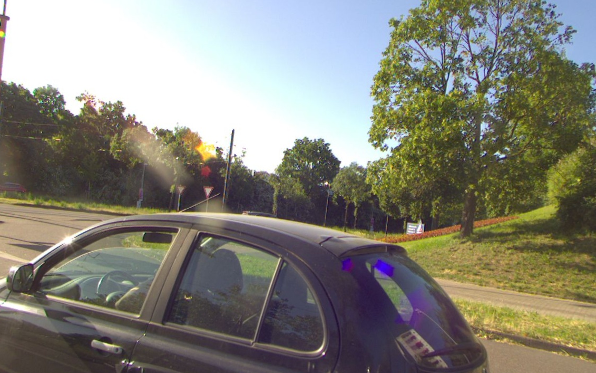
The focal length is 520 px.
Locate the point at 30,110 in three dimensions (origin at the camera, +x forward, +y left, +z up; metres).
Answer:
(61.66, 32.10, 8.82)

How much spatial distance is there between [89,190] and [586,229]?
208 feet

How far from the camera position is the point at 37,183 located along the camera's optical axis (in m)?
65.9

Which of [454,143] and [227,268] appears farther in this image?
[454,143]

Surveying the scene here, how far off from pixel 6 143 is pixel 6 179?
8.35m

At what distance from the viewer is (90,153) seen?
7220cm

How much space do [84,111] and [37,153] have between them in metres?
8.34

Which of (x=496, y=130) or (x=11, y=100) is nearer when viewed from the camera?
(x=496, y=130)

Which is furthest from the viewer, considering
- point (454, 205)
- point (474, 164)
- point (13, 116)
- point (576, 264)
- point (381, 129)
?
point (13, 116)

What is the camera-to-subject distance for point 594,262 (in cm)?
1789

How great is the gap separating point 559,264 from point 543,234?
341 centimetres

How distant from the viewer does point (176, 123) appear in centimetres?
4463

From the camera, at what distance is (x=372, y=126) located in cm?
2370

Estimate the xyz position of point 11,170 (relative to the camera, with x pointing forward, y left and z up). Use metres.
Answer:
(66.02, 37.20, 2.02)

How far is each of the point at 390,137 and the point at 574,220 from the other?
27.5 feet

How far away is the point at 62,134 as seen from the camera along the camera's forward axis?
7603 cm

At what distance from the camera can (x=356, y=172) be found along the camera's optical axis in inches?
2172

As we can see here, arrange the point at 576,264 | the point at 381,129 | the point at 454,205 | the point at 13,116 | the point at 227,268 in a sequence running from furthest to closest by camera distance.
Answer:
the point at 13,116
the point at 454,205
the point at 381,129
the point at 576,264
the point at 227,268

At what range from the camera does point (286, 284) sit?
303cm

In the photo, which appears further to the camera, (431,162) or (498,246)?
(498,246)

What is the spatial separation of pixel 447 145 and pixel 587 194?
22.8ft

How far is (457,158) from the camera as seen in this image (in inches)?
826

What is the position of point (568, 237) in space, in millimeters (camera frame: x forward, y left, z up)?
(20529, -10413, -1905)
